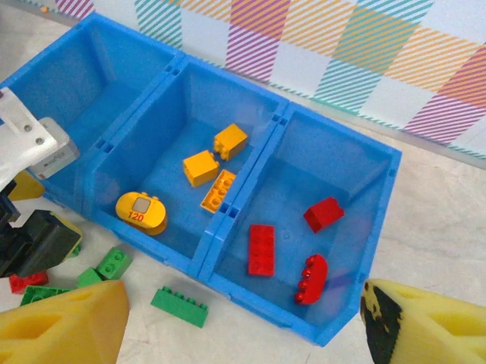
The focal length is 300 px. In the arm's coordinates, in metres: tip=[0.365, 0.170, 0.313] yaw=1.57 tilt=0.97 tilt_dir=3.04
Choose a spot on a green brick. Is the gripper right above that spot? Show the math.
Green brick: at (169, 301)
Where the gripper would land: (207, 332)
Gap right in the picture ≈ -0.045 m
Gap up in the picture ≈ 0.030 m
Picture right, in the arm's axes = (cos(yaw), sin(yaw)) = (cos(1.57), sin(1.57)) = (0.001, 1.000)
Picture up, in the arm's axes = (-sin(yaw), cos(yaw)) = (-1.000, 0.001)
Move = gap right × picture right + gap up × picture up = -0.045 × (0.001, 1.000) + 0.030 × (-1.000, 0.001) = (-0.030, -0.045) m
Target = tip + move = (0.365, 0.170) + (-0.030, -0.045) = (0.335, 0.125) m
Length of the move = √((-0.030)² + (-0.045)²) = 0.054 m
Lined up (within 0.02 m)? 0.054 ≥ 0.02, so no
